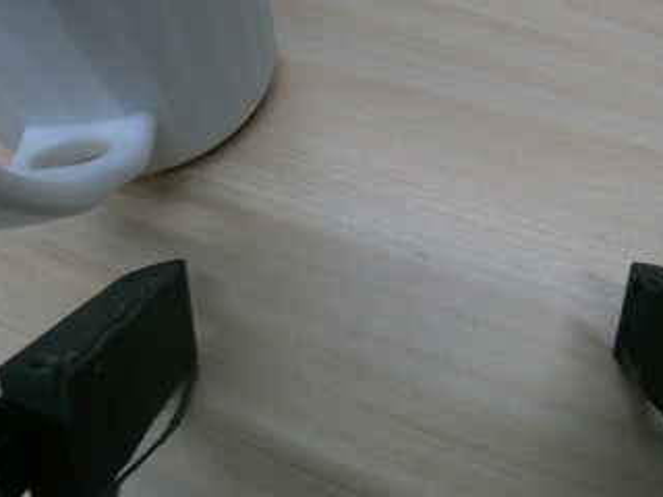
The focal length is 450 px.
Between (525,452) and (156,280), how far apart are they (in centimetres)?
7.9

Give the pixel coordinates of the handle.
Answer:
(81, 156)

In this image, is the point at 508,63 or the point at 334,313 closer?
the point at 334,313

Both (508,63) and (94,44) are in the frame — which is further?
(508,63)

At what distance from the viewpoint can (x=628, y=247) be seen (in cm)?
10.7

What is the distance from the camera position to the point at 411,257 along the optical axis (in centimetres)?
11.0

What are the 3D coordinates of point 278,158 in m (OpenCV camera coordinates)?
(-0.014, -0.025, 0.127)

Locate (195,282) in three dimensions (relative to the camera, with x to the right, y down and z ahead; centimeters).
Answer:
(-3.3, 0.8, 11.2)

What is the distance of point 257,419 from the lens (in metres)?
0.096

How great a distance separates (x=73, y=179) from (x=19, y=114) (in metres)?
0.031

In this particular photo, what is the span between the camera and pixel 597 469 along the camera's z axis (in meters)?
0.087

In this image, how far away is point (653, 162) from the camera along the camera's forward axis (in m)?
0.117

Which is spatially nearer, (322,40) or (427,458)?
(427,458)

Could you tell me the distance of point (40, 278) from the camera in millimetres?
116

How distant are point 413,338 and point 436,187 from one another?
42 mm

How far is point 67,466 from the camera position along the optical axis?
0.059 meters

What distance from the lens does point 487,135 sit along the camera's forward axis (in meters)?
0.126
